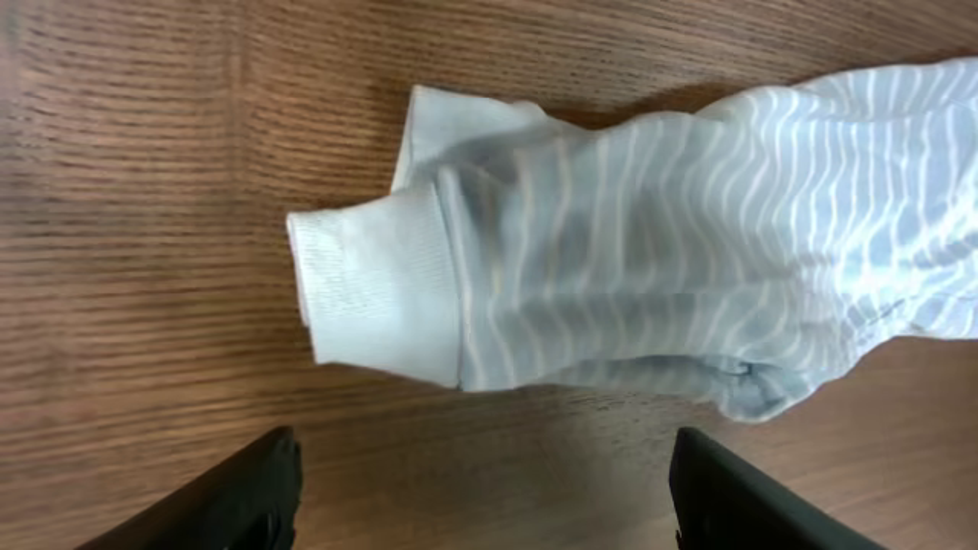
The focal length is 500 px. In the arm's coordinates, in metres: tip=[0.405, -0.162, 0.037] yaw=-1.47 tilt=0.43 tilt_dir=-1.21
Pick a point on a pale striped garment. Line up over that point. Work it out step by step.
Pale striped garment: at (683, 254)
Going straight down, the gripper lands at: (438, 379)
Error right in the picture ~ 0.076 m
Error up in the picture ~ 0.022 m
Picture right, in the arm's axes = (cos(yaw), sin(yaw)) = (cos(-1.47), sin(-1.47)) = (0.101, -0.995)
Picture up, in the arm's axes = (-sin(yaw), cos(yaw)) = (0.995, 0.101)
Move = error right * picture right + error up * picture up = 0.076 * (0.101, -0.995) + 0.022 * (0.995, 0.101) = (0.030, -0.073) m
Target = tip + move = (0.405, -0.162) + (0.030, -0.073) = (0.435, -0.235) m
Distance to move = sqrt(0.030**2 + (-0.073)**2) = 0.079 m
Already lined up (within 0.02 m)? 0.079 >= 0.02, so no
